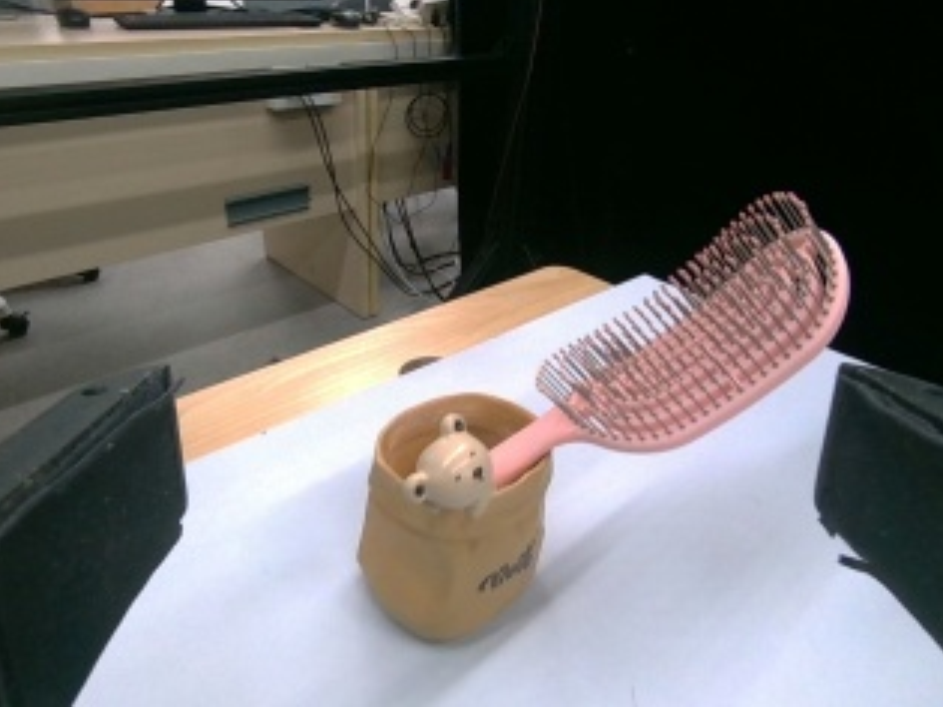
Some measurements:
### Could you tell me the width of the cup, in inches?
3.0 inches.

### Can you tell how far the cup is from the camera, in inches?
9.7 inches.

